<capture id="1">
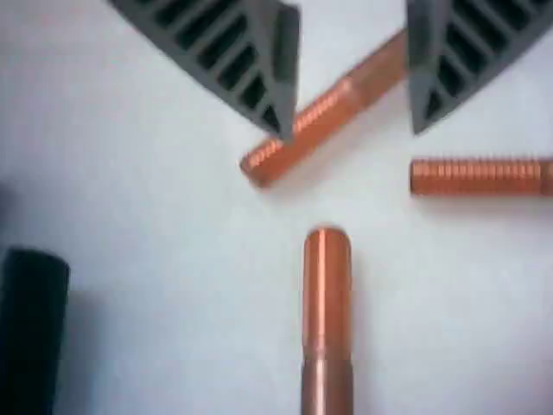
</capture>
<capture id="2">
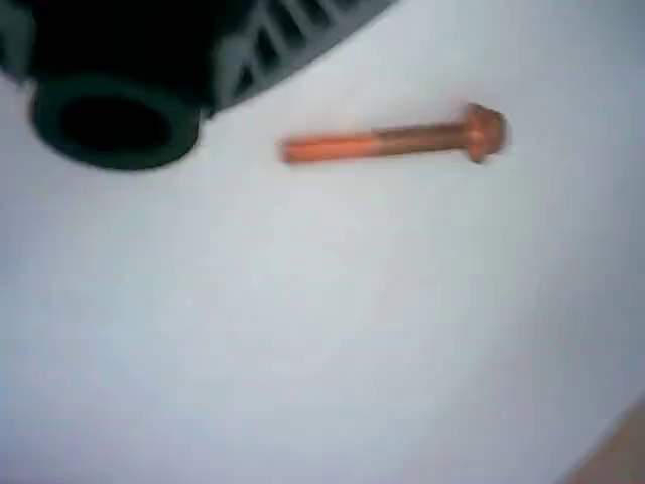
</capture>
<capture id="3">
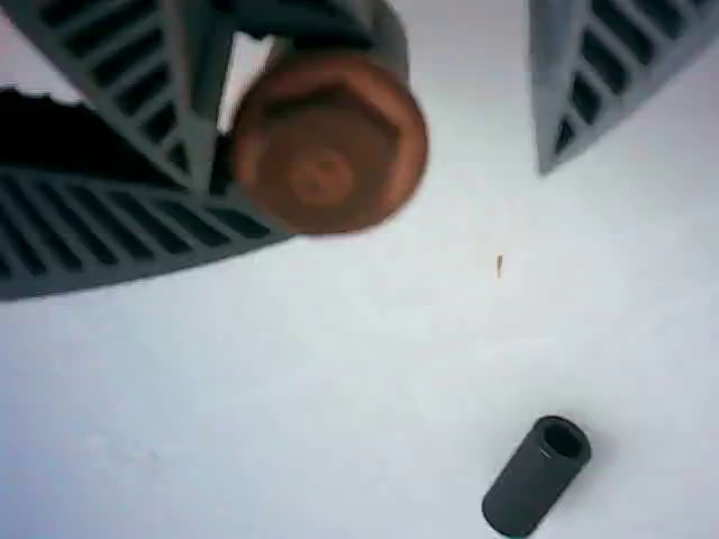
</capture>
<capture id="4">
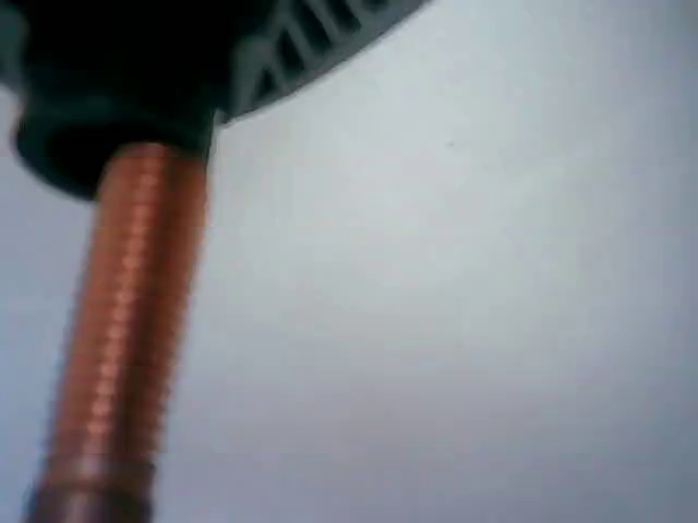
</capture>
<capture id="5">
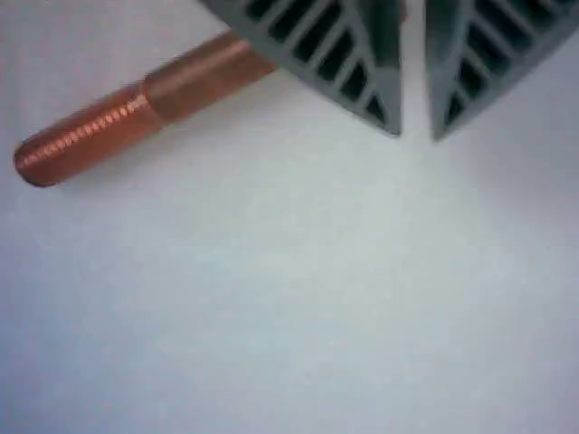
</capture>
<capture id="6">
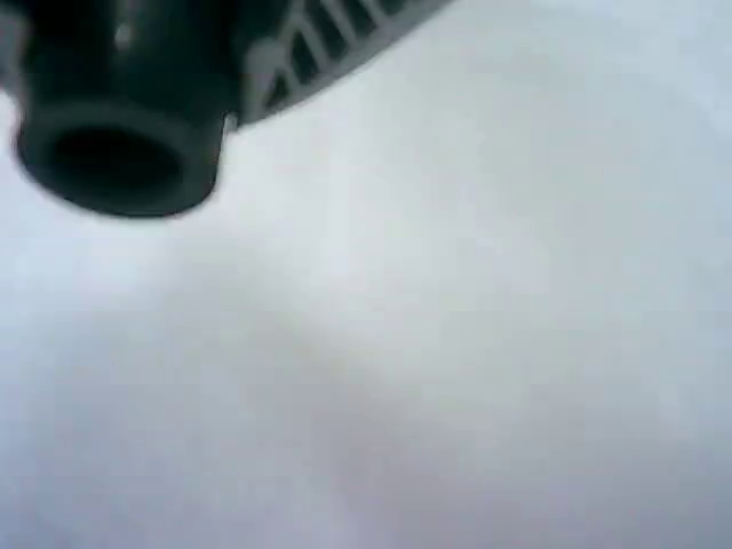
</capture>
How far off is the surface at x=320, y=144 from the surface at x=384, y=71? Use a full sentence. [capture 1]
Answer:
A string stretched from the surface at x=384, y=71 to the surface at x=320, y=144 would measure 1.5 in.
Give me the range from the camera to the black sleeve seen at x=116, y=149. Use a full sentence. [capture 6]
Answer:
From where the picture was taken, the black sleeve seen at x=116, y=149 is about 3.3 in away.
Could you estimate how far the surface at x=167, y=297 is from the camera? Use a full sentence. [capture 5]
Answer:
Looking through the camera, the surface at x=167, y=297 is about 6.1 in away.
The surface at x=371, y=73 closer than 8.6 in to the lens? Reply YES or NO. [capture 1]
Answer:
YES
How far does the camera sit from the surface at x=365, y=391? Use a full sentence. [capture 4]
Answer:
The camera is separated from the surface at x=365, y=391 by 8.4 in.
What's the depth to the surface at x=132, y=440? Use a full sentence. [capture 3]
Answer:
The range from the camera to the surface at x=132, y=440 is 8.7 in.
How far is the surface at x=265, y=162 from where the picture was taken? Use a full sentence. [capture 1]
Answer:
The surface at x=265, y=162 is at a depth of 6.8 in.
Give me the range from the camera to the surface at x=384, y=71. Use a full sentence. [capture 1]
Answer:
The distance from the camera to the surface at x=384, y=71 comes out to 6.0 in.
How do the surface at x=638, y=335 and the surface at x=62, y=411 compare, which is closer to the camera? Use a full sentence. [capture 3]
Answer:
Comparing the surface at x=638, y=335 and the surface at x=62, y=411, the smaller distance from the camera belongs to the surface at x=62, y=411.
